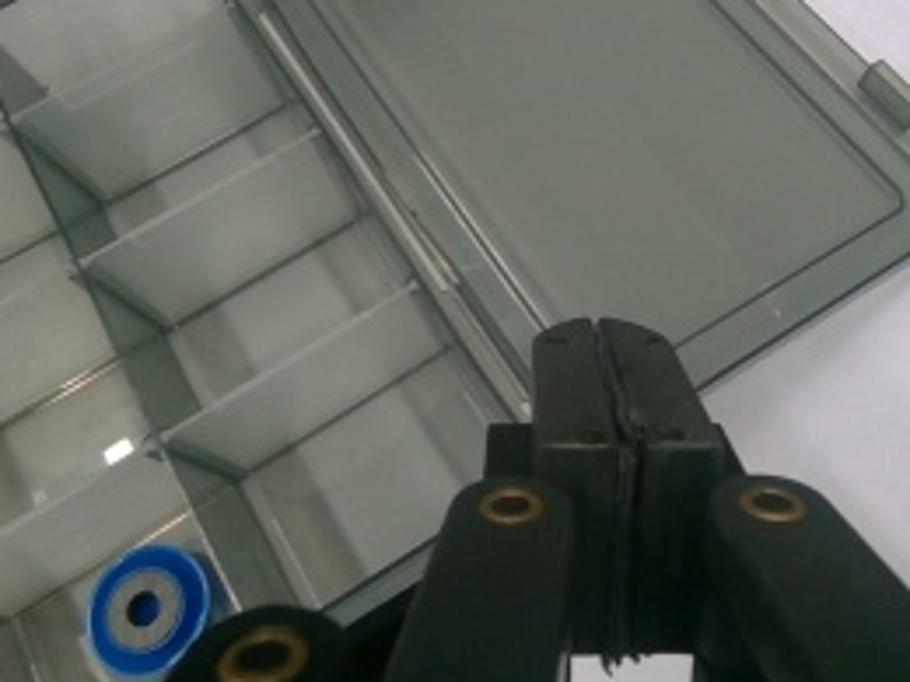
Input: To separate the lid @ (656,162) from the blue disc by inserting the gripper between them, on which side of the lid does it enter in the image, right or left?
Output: left
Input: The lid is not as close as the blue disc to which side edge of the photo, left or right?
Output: left
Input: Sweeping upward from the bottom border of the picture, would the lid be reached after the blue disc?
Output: yes
